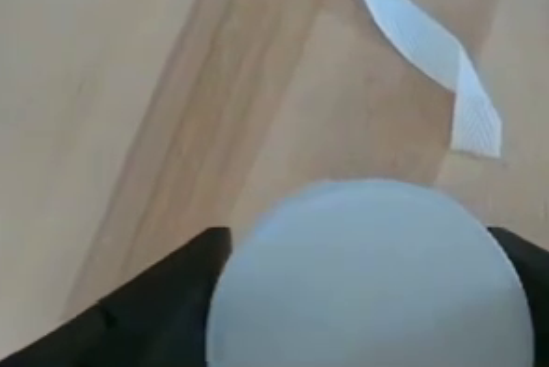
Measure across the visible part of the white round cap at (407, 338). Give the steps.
True size ≈ 4.4 cm
Opposite edges: (207, 338), (531, 338)
Size in the image = 531 − 207 = 324 px
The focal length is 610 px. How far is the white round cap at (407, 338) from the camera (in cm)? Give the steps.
Distance = focal length × true size ÷ size in the image = 610 × 4.4 ÷ 324 = 8.3 cm
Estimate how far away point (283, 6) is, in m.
0.159
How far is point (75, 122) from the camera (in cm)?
15.5
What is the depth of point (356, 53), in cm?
15.5
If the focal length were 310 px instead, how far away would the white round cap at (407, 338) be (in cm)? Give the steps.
Distance = focal length × true size ÷ size in the image = 310 × 4.4 ÷ 324 = 4.2 cm
